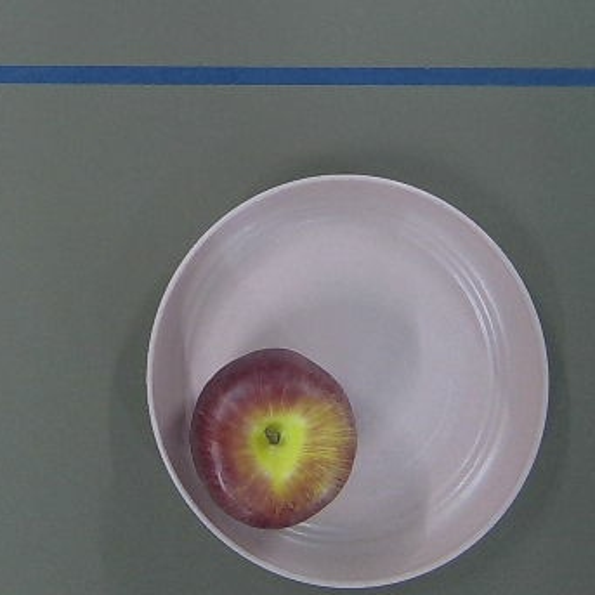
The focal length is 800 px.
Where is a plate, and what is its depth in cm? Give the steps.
Pixel: (358, 271)
Opposite edges: (148, 381), (547, 381)
Size in the image = 547 − 148 = 399 px
Real size ≈ 20.0 cm
Depth = focal length × real size ÷ size in the image = 800 × 20.0 ÷ 399 = 40.1 cm
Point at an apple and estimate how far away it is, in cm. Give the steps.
Pixel: (273, 424)
Opposite edges: (212, 377), (332, 497)
Size in the image = √((332 − 212)² + (497 − 377)²) = 170 px
Real size ≈ 7.3 cm
Depth = focal length × real size ÷ size in the image = 800 × 7.3 ÷ 170 = 34.4 cm
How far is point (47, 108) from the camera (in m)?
0.436
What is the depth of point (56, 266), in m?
0.426
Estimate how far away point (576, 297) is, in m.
0.432
